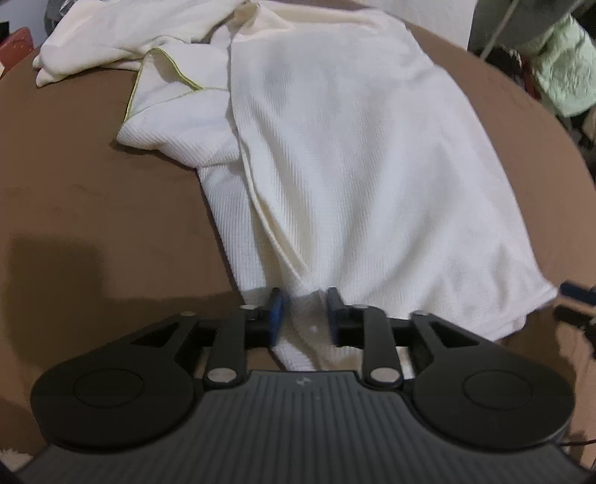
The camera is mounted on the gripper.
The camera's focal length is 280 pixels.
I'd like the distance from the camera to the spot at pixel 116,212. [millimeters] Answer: 186 millimeters, roughly.
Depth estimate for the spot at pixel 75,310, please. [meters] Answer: Close to 0.150 meters.
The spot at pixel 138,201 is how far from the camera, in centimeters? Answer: It's roughly 19.3 centimeters from the lens.
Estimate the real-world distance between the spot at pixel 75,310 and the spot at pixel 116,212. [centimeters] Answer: They're about 8.4 centimeters apart.
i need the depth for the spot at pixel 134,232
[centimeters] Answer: Roughly 18.4 centimeters from the viewpoint.
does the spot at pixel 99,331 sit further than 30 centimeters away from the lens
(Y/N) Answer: N
